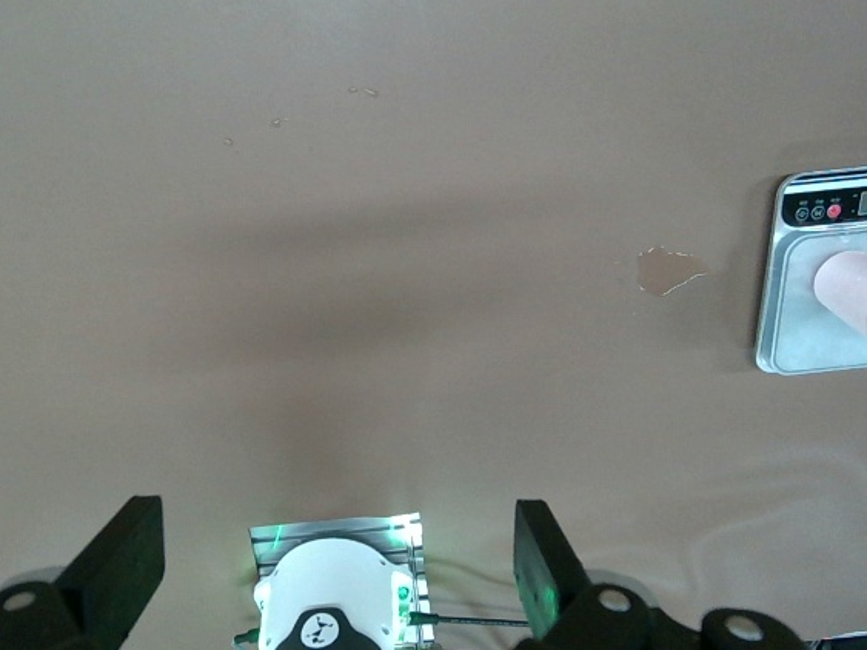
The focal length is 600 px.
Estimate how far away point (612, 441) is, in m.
0.649
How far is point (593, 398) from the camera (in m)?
0.629
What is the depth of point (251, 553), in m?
0.692
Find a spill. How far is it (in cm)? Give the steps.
Position in the image: (662, 271)
Edge pixels: (639, 281), (691, 254)
Span in the image = sqrt((691 - 639)^2 + (281 - 254)^2) = 59 px
Real span ≈ 5.5 cm
Distance = focal length * real span / span in the image = 600 * 5.5 / 59 = 55.9 cm
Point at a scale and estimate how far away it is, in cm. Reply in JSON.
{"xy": [813, 302], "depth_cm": 56.2}
